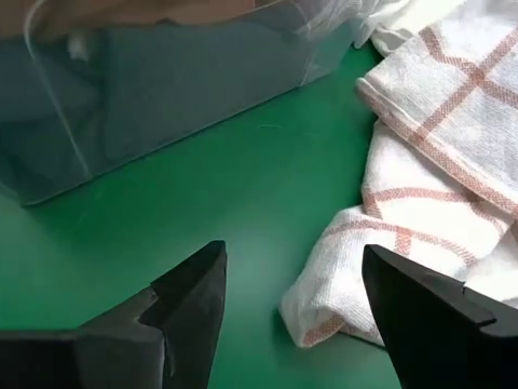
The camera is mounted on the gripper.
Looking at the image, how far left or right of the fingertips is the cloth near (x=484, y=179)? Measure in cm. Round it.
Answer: It comes to 11 cm right.
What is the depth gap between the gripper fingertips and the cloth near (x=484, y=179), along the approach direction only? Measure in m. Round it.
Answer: It's 0.09 m.
